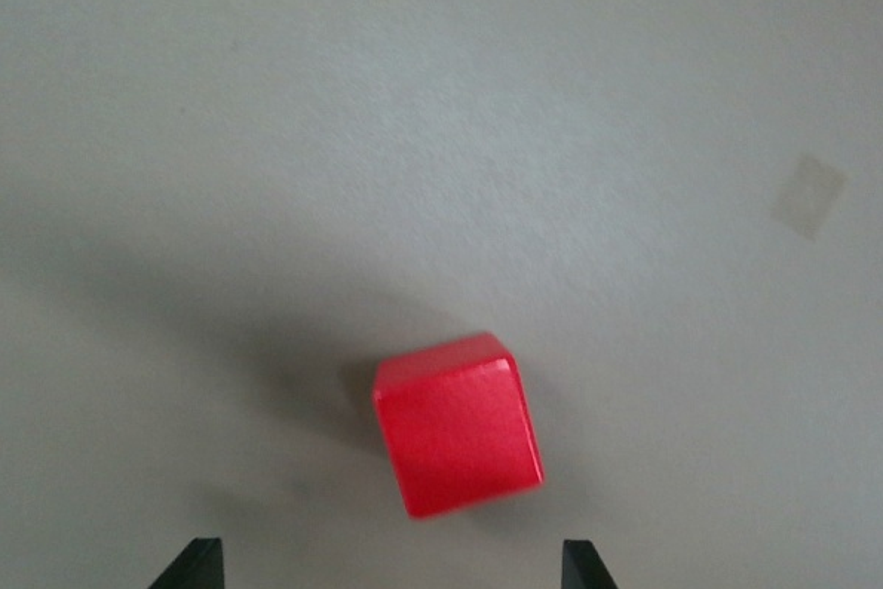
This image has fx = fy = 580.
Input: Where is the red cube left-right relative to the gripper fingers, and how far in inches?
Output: Right 0.8 in.
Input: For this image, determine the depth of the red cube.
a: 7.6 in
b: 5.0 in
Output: a
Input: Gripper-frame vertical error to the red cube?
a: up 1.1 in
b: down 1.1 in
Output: a
